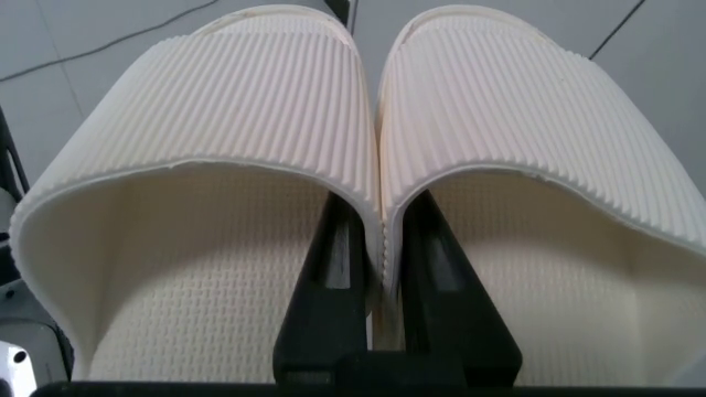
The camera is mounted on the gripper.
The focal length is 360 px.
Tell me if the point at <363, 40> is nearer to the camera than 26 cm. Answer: no
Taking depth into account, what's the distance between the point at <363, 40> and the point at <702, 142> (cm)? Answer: 37.0 cm
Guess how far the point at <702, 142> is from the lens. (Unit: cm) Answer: 21.3 cm
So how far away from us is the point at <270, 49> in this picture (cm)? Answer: 13.0 cm
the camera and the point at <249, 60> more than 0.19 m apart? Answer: no
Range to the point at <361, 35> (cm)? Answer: 47.5 cm
